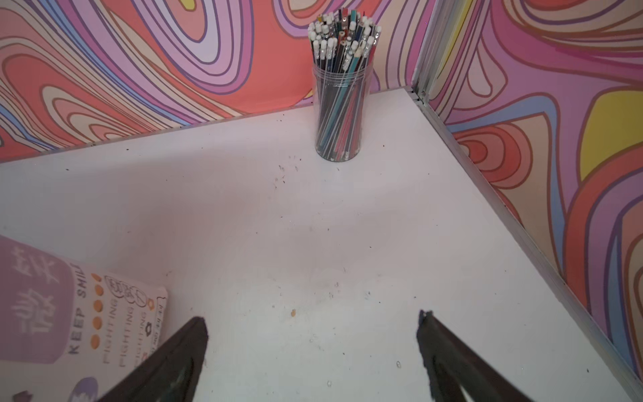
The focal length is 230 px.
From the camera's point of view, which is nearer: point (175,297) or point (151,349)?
point (151,349)
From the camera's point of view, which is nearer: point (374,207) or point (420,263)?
point (420,263)
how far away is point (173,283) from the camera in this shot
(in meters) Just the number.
0.307
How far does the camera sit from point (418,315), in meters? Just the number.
0.268
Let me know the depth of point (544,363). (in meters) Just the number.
0.237
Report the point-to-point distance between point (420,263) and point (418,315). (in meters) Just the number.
0.062
